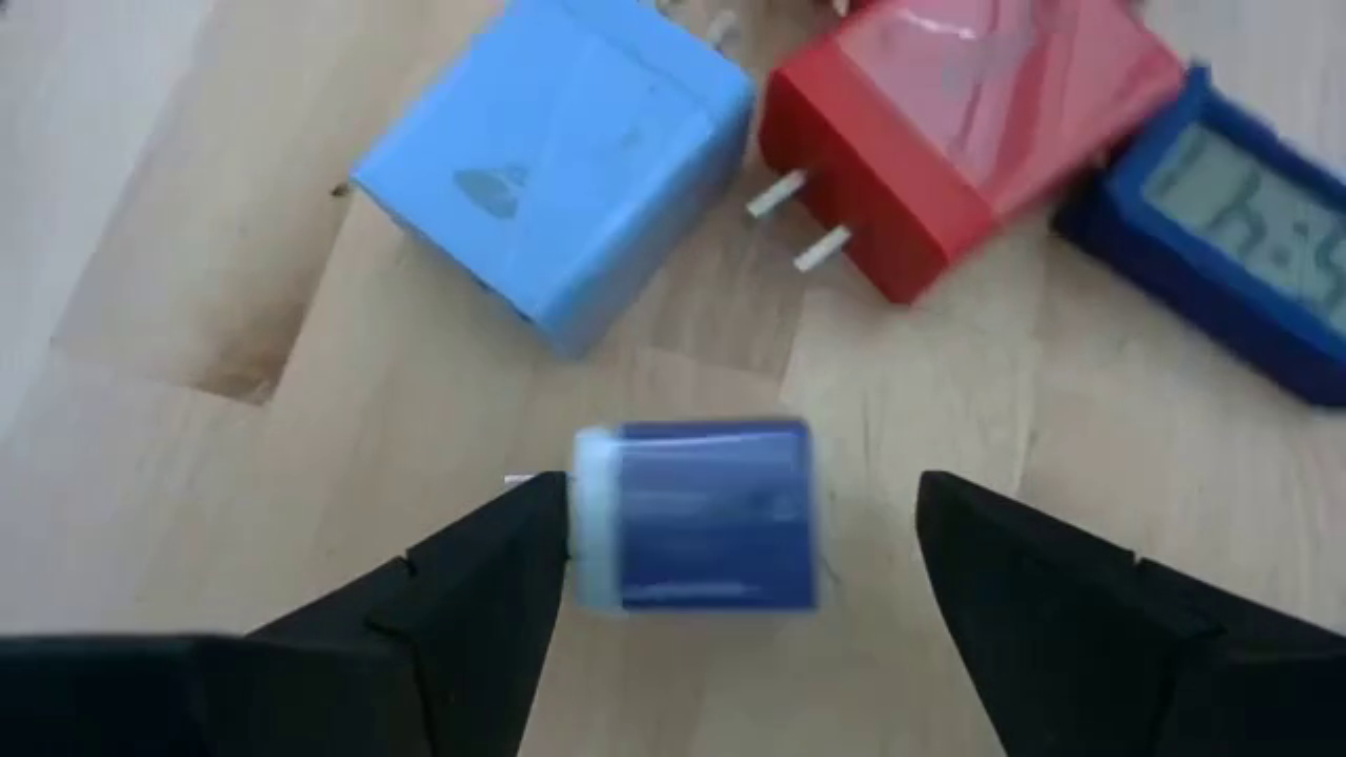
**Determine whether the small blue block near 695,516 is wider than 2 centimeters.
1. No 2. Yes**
2.

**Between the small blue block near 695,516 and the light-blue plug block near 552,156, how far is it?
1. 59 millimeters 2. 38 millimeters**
1.

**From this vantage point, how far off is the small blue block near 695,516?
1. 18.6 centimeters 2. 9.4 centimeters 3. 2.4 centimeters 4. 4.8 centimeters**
2.

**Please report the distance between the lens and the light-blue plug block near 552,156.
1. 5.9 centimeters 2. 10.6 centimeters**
2.

